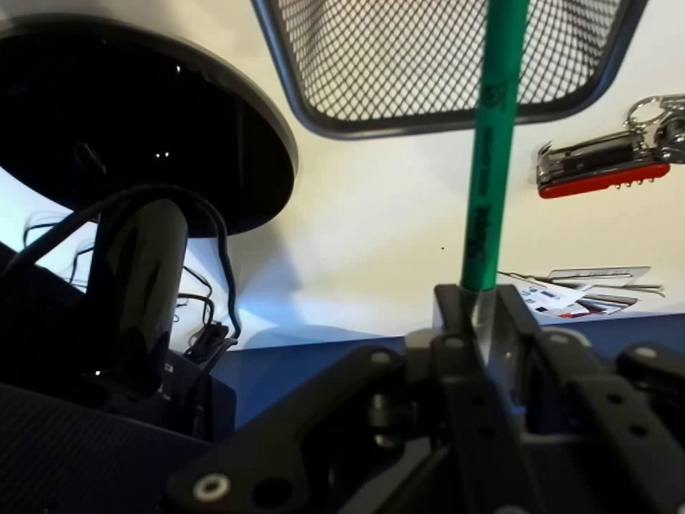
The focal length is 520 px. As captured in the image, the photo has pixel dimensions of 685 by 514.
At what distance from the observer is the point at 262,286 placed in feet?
1.861

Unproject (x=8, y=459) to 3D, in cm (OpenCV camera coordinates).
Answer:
(-12.1, 7.4, 20.0)

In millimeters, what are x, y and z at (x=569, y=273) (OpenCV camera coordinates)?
(240, 17, 536)

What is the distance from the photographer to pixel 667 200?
410 millimetres

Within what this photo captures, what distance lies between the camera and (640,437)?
0.082 metres

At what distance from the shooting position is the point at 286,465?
8.9cm

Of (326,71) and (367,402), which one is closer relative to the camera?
(367,402)

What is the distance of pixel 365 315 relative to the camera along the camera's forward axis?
651 millimetres

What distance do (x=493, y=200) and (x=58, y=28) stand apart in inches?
9.19

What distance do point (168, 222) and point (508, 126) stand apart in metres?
0.247

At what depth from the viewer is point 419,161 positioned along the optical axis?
0.366 metres

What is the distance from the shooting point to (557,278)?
549mm

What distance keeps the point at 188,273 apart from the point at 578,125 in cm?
38.0

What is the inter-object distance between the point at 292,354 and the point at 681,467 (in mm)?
712

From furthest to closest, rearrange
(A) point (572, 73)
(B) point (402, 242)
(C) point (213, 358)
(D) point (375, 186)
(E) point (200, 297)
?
(C) point (213, 358) → (E) point (200, 297) → (B) point (402, 242) → (D) point (375, 186) → (A) point (572, 73)

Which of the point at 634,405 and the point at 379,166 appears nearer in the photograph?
the point at 634,405

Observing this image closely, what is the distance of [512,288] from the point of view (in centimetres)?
15.6

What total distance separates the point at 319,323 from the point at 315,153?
0.355 metres

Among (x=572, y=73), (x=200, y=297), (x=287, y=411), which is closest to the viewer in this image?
(x=287, y=411)

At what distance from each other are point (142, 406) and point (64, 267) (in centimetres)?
22.1

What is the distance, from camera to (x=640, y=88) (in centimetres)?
29.9

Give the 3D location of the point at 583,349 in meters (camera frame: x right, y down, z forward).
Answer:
(0.057, 0.022, 0.119)

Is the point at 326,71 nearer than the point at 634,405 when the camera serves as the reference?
No
